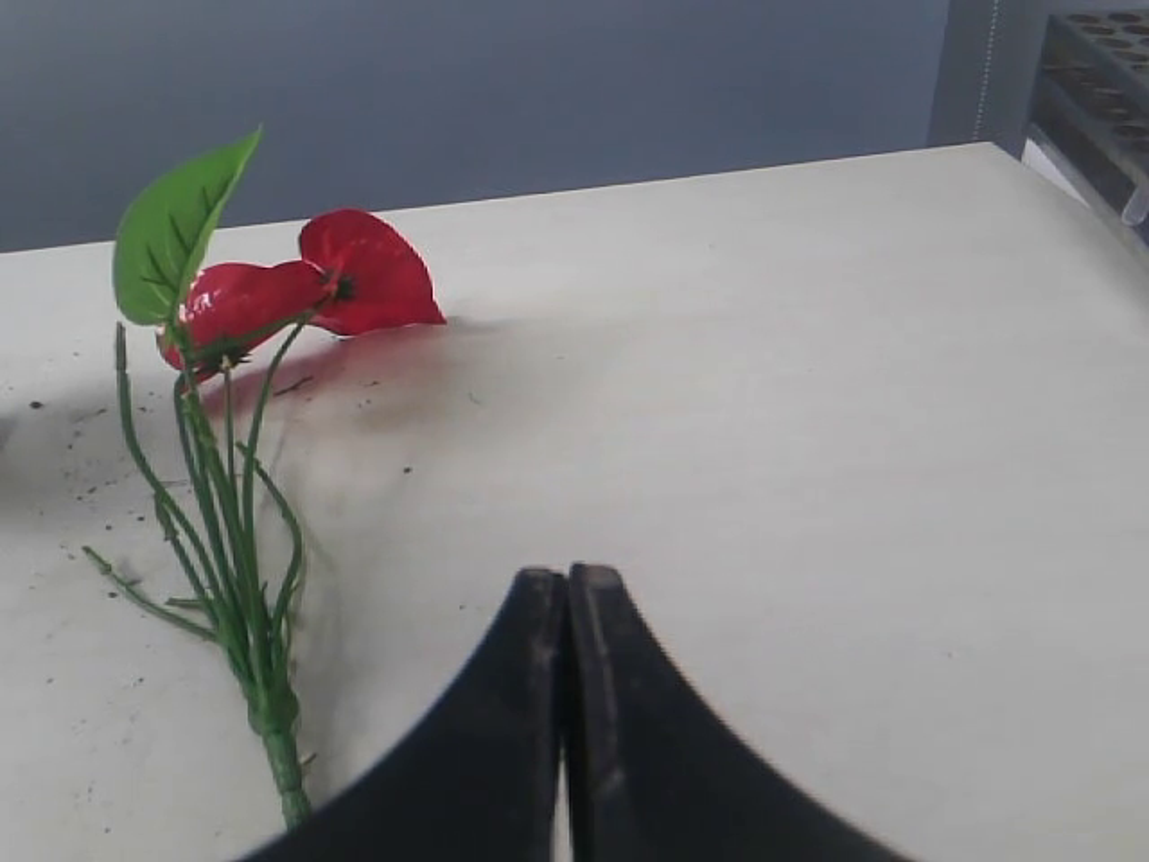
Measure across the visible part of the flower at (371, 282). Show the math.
Physical size ≈ 7.0 cm
Edges: (358, 210), (380, 328)
Size in the image = √((380 - 358)² + (328 - 210)²) = 120 px
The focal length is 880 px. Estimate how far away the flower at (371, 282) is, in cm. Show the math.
Depth = focal length × physical size / size in the image = 880 × 7.0 / 120 = 51.3 cm
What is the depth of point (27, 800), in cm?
29.8
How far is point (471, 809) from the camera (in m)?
0.065
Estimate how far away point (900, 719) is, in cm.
29.4
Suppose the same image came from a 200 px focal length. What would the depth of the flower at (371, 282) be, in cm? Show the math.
Depth = focal length × physical size / size in the image = 200 × 7.0 / 120 = 11.7 cm
